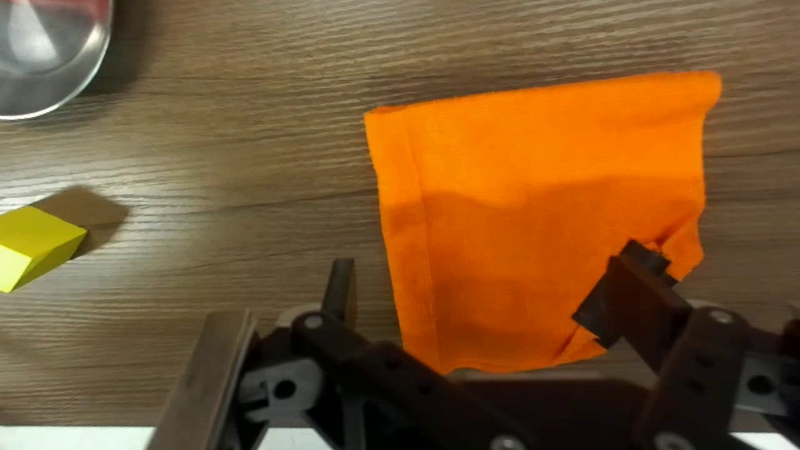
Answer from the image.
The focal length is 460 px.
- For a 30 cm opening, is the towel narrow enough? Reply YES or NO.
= YES
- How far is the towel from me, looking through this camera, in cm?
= 21.7
